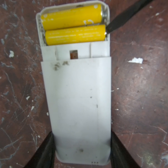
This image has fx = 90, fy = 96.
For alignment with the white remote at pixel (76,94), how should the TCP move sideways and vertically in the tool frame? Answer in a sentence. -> Go 0.00 meters to the left and 0.05 meters up.
